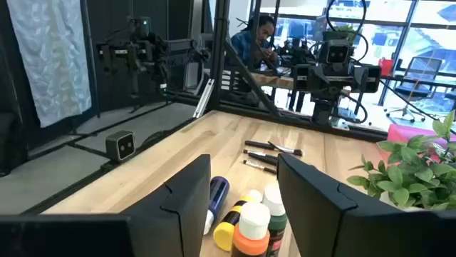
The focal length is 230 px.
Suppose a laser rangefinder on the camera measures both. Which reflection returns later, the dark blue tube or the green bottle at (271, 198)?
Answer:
the dark blue tube
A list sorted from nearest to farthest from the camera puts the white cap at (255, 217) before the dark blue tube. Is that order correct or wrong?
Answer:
correct
